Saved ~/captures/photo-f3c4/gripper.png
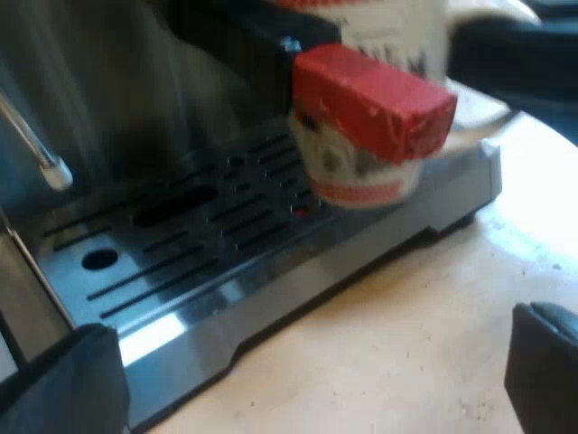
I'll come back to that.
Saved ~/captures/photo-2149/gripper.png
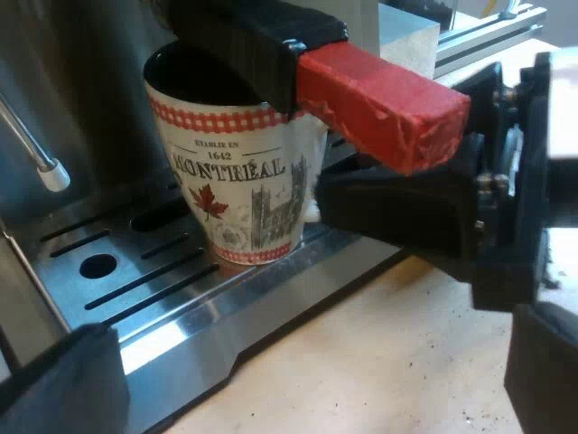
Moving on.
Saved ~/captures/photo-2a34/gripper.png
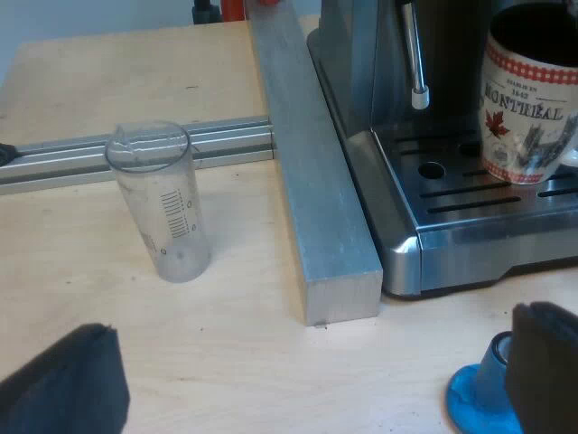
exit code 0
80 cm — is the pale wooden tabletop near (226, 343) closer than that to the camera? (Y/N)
Y.

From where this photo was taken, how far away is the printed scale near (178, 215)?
Approximately 35.7 cm.

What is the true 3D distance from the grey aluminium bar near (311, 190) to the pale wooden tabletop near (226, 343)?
Approximately 12.2 cm.

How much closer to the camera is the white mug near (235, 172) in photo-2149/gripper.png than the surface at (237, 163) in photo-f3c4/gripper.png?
13.2 cm.

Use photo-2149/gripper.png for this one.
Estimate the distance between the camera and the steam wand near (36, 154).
Approximately 28.6 cm.

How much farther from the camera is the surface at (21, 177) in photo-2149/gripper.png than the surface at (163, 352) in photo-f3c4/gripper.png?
4.4 cm.

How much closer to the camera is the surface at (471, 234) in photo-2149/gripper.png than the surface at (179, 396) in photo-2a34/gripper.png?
16.0 cm.

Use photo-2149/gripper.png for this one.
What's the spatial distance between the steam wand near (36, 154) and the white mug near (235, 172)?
Approximately 12.4 cm.

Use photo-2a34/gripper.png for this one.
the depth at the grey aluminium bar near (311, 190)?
Approximately 39.2 cm.

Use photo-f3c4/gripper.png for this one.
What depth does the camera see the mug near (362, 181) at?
Approximately 21.7 cm.

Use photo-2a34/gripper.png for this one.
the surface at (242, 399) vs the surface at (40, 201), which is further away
The surface at (40, 201).

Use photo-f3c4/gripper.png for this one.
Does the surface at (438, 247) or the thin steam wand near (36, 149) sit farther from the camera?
The surface at (438, 247).

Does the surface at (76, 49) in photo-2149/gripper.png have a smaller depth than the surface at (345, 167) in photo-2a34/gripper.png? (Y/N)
Y.

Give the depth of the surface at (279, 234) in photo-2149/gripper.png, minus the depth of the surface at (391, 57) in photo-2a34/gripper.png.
-12.5 cm.

